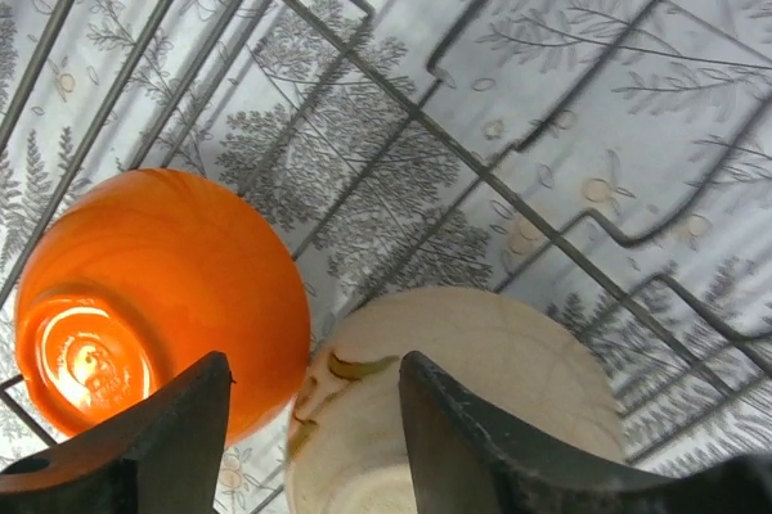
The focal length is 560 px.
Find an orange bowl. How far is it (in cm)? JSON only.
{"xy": [161, 282], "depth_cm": 17.3}
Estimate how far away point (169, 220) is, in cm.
18.0
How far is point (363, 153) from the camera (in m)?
0.212
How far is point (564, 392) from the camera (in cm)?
14.9
